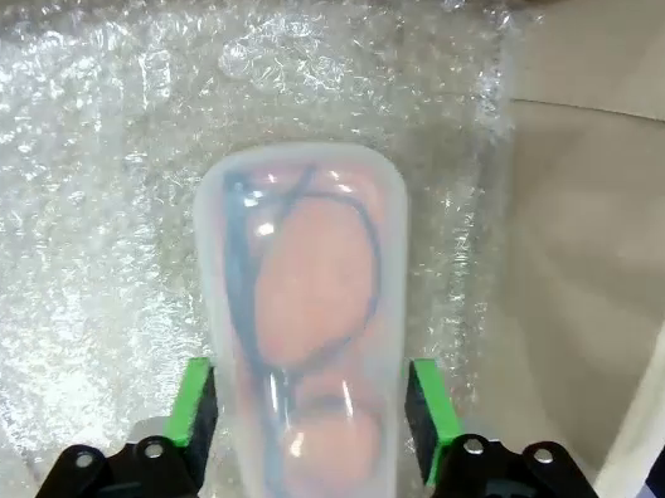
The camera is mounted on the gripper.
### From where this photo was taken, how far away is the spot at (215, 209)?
I'd estimate 13.1 centimetres.

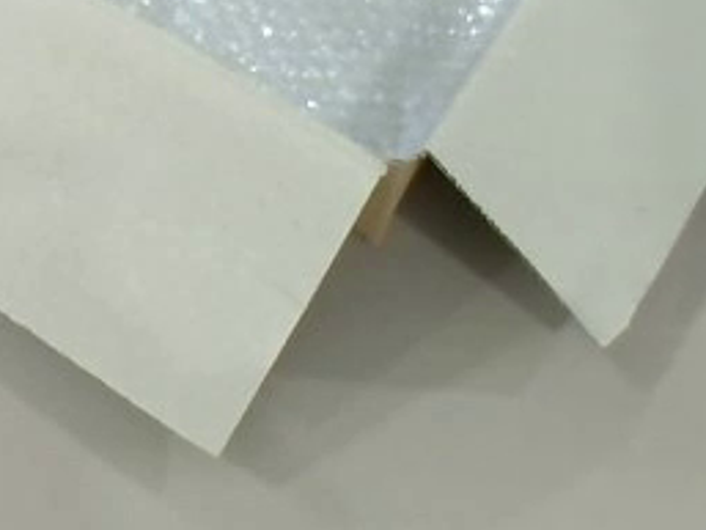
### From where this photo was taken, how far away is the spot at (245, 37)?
I'd estimate 42.2 centimetres.

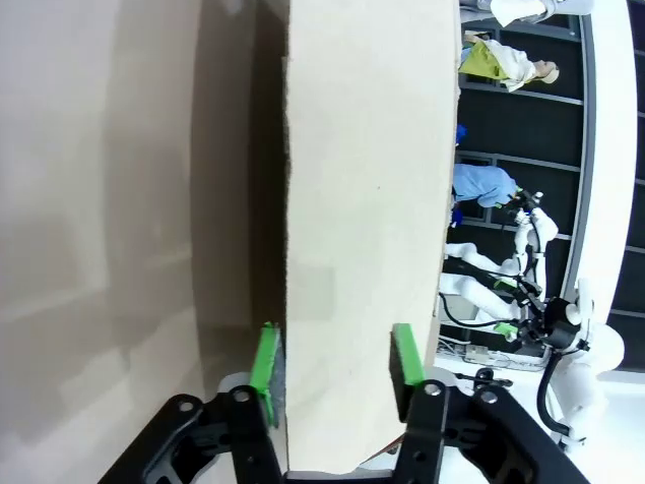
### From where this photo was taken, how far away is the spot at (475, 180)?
I'd estimate 312.3 centimetres.

